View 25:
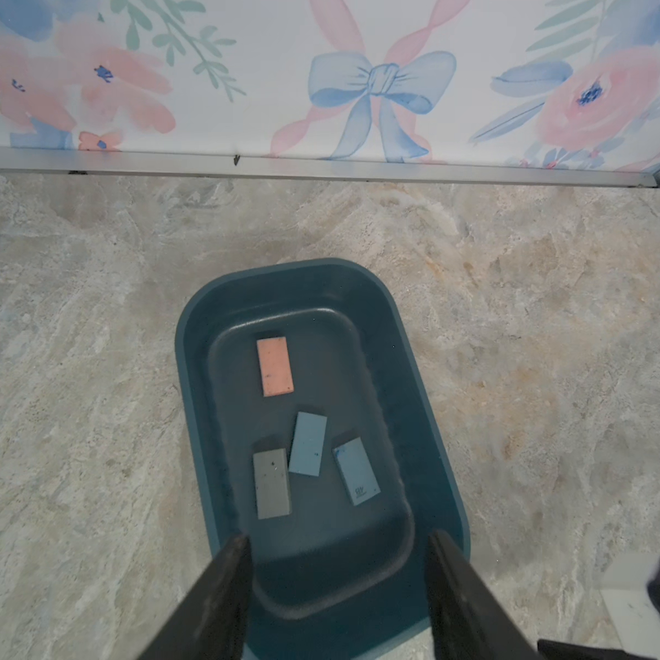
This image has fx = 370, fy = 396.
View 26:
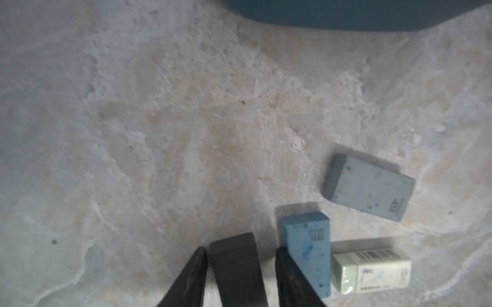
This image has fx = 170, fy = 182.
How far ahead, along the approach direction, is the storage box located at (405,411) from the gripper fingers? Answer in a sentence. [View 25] The approach-axis offset between the TCP and the storage box located at (405,411) is 17.6 cm.
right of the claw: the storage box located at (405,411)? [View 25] Yes.
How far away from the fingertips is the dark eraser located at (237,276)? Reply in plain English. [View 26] Straight-line range from the fingertips to the dark eraser located at (237,276): 1.0 cm.
